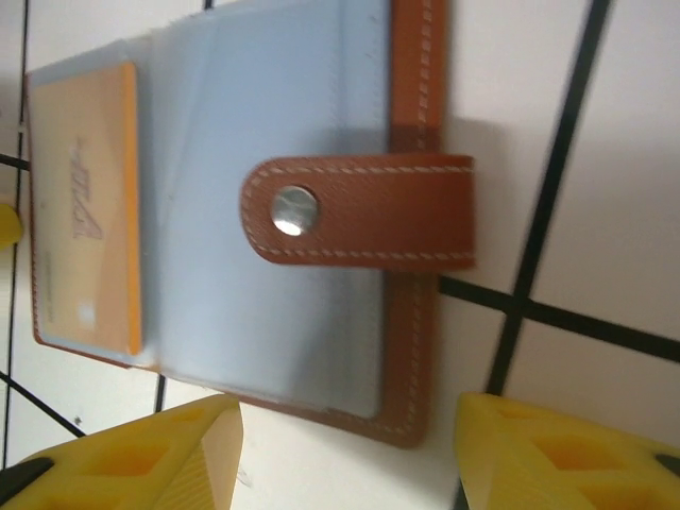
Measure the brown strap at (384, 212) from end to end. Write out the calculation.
Real size: about 4.4 cm
Edges: (241, 212), (473, 212)
Size in the image = 473 - 241 = 232 px
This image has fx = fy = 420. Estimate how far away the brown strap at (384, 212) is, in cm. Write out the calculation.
Depth = focal length * real size / size in the image = 420 * 4.4 / 232 = 8.0 cm
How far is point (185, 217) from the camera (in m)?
0.11
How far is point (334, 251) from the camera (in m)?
0.08
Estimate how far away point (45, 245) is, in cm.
14.5
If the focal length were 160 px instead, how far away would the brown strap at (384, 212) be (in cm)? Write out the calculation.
Depth = focal length * real size / size in the image = 160 * 4.4 / 232 = 3.0 cm
